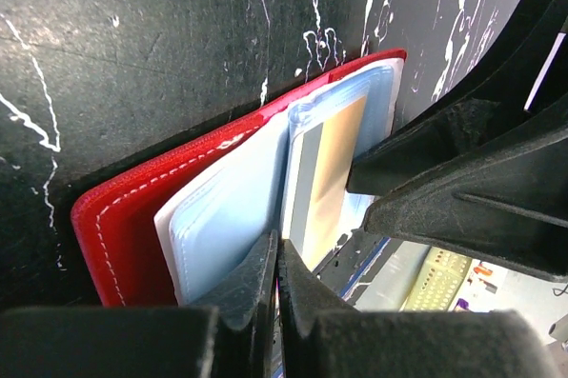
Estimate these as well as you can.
1. how far left-right is the wallet at (112, 216) relative to the hand
Left 35 mm
2. Where along the depth axis is the wallet at (112, 216), counting from the camera?
82 mm
